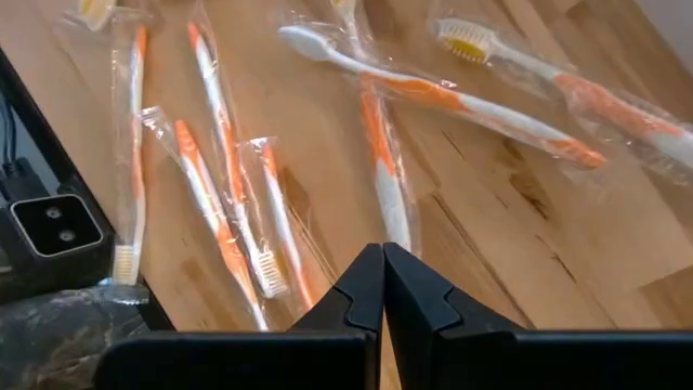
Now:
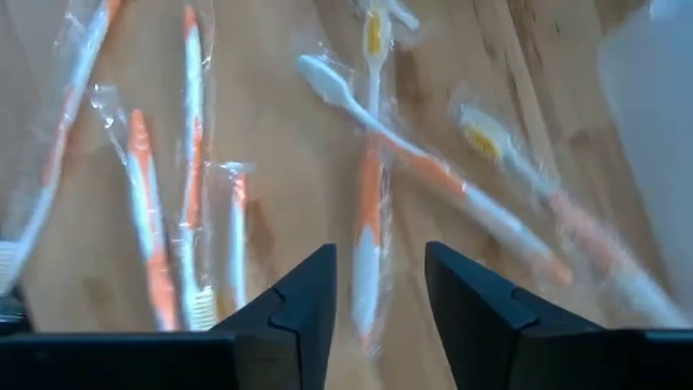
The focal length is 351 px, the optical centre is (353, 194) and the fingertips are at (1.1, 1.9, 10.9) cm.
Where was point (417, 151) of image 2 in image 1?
[403, 77]
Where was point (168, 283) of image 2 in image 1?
[235, 250]
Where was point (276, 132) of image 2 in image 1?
[284, 102]
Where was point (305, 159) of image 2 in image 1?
[315, 118]
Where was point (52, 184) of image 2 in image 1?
[141, 195]
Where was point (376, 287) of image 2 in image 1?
[403, 212]
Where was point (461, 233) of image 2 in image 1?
[476, 144]
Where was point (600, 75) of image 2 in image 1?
out of view
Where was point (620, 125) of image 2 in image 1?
out of view
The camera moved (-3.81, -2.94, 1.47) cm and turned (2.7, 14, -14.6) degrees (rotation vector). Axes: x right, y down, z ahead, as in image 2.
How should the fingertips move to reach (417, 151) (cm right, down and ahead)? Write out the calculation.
Match in image 1: (403, 77)
Lens distortion: small
Without the rotation = (403, 77) rotated by (-2.7, -14, 14.6) degrees = (343, 102)
Shift in x = 343 − 417 = -74 px
Pixels from centre = 343 − 353 = -10 px
Depth = (focal length × move right − pixels from centre × move ahead) ÷ shift = (351 × (-3.81) − (-10) × 1.47) ÷ (-74) = (-1337.31 − (-14.7)) ÷ (-74) = -1322.61 ÷ (-74) = 17.9 cm
Right of the camera = (x − centre x) × depth ÷ focal length = (417 − 353) × 17.9 ÷ 351 = 3.3 cm
Down from the camera = (y − centre y) × depth ÷ focal length = (151 − 194) × 17.9 ÷ 351 = -2.2 cm
Offset = (right, down, depth) − fingertips = (3.3, -2.2, 17.9) − (1.1, 1.9, 10.9) = (2.2, -4.1, 7.0) cm
If I closed now, would that point be between the fingertips? no
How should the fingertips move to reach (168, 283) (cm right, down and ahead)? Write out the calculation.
Match in image 1: (235, 250)
Lens distortion: small
Without the rotation = (235, 250) rotated by (-2.7, -14, 14.6) degrees = (114, 227)
Shift in y = 227 − 283 = -56 px
Pixels from centre = 227 − 194 = 33 px
Depth = (focal length × move down − pixels from centre × move ahead) ÷ shift = (351 × (-2.94) − 33 × 1.47) ÷ (-56) = (-1031.94 − 48.51) ÷ (-56) = -1080.45 ÷ (-56) = 19.3 cm
Right of the camera = (x − centre x) × depth ÷ focal length = (168 − 353) × 19.3 ÷ 351 = -10.2 cm
Down from the camera = (y − centre y) × depth ÷ focal length = (283 − 194) × 19.3 ÷ 351 = 4.9 cm
Offset = (right, down, depth) − fingertips = (-10.2, 4.9, 19.3) − (1.1, 1.9, 10.9) = (-11.3, 3.0, 8.4) cm
If I closed now, would that point be between the fingertips? no
